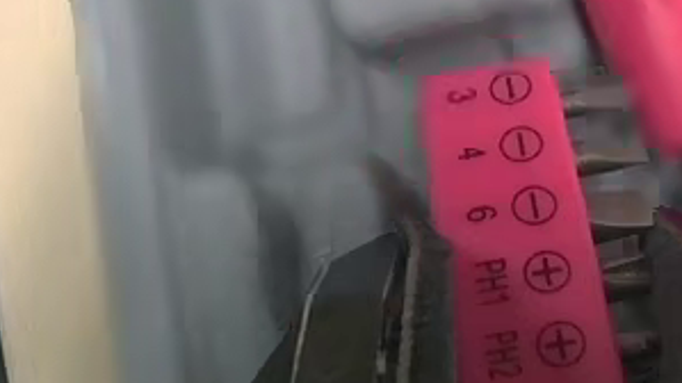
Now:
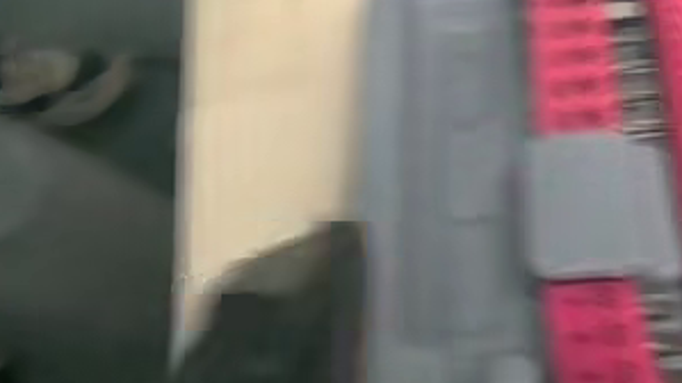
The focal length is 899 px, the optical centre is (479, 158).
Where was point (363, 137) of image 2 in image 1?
out of view
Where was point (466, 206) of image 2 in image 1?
out of view
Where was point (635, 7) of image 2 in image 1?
out of view
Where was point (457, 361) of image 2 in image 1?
[273, 171]
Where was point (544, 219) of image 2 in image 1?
out of view
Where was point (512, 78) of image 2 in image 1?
out of view
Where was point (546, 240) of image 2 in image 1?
out of view
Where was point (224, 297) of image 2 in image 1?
on the gripper
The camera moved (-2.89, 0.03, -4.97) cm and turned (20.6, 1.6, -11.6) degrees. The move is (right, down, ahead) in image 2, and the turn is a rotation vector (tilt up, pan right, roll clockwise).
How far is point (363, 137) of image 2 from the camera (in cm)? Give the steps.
In image 1: out of view, so can't triangulate
Estimated depth ≈ 17.2 cm
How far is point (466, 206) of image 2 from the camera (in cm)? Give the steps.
In image 1: out of view, so can't triangulate
Estimated depth ≈ 17.1 cm
